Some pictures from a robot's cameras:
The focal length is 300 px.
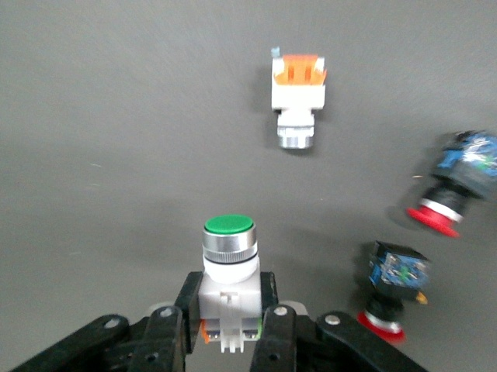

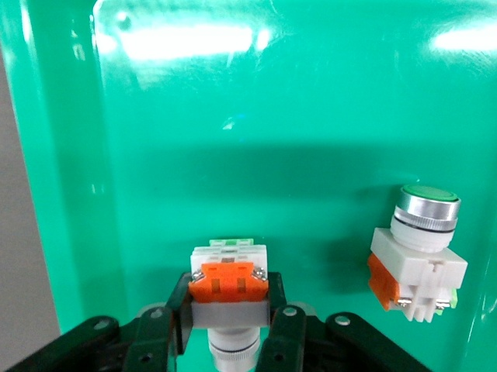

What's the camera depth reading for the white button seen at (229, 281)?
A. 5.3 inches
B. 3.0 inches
A.
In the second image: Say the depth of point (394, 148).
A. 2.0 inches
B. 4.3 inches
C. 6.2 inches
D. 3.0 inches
C.
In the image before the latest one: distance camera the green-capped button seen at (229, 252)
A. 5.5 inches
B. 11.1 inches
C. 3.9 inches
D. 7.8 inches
A.
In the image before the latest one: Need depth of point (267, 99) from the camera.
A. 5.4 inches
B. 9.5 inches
B.
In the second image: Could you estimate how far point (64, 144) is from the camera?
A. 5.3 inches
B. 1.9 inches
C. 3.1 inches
A.
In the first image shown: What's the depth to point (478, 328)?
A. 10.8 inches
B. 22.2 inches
A.
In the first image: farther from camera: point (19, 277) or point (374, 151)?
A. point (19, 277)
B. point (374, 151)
A.
